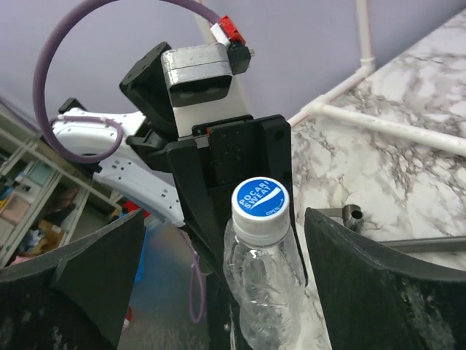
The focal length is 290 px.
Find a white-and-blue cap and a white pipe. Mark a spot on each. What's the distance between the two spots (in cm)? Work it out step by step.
White-and-blue cap: pixel (259, 198), depth: about 14.2 cm
White pipe: pixel (450, 144), depth: about 43.7 cm
Gap across the image: about 32.8 cm
Depth gap = 43.7 - 14.2 = 29.5 cm
Total distance = sqrt(gap across the image^2 + depth gap^2) = sqrt(32.8^2 + 29.5^2) = 44.1 cm
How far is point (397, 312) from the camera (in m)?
0.063
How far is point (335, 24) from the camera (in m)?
0.671
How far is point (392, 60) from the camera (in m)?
0.689
